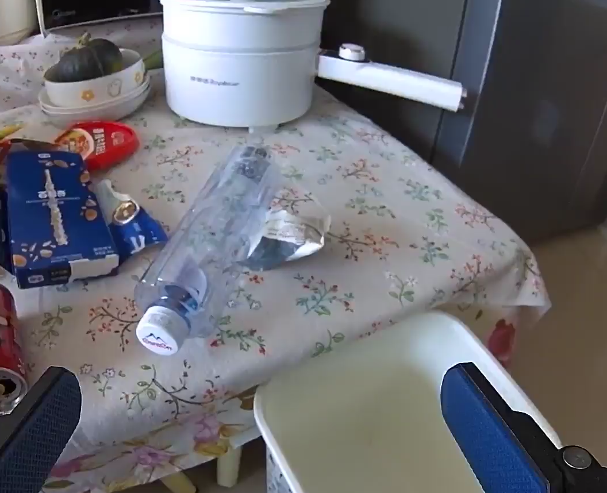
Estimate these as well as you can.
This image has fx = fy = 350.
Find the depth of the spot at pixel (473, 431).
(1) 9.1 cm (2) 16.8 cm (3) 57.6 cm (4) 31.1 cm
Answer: 1
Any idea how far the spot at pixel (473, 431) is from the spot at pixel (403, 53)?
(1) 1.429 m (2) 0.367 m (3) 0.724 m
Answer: 3
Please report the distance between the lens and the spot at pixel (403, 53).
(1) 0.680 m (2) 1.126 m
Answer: 1
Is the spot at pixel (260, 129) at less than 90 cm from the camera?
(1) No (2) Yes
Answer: 2
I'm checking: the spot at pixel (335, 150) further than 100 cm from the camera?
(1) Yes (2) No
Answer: 2
